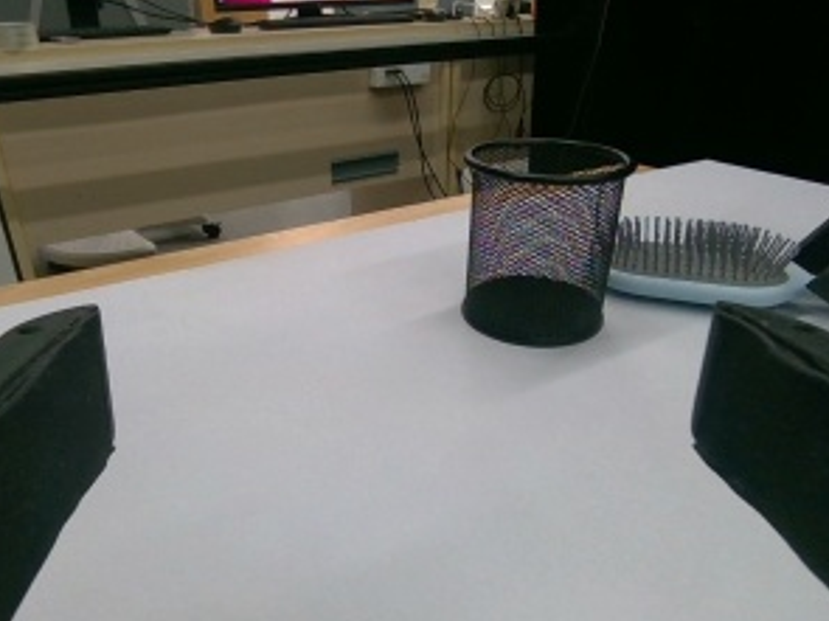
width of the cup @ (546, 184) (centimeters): 7.5
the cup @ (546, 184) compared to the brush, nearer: cup
